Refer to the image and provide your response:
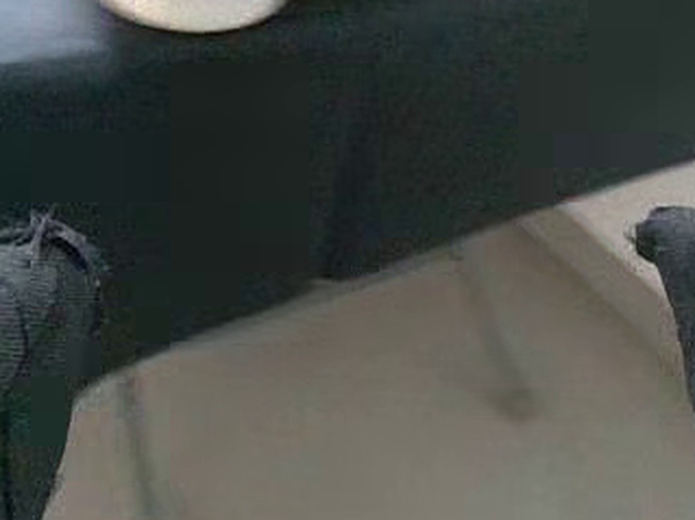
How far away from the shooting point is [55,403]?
88 millimetres

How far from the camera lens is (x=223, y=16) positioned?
20.0cm

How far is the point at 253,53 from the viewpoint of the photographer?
205 millimetres

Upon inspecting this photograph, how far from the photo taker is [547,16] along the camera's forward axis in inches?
9.81

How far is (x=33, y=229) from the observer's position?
9.9cm

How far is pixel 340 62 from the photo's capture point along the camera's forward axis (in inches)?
8.63

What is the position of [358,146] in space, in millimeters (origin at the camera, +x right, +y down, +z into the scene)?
(3, -32, 241)

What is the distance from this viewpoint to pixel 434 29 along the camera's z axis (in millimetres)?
229

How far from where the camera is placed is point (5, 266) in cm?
8.6

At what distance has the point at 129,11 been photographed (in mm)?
202
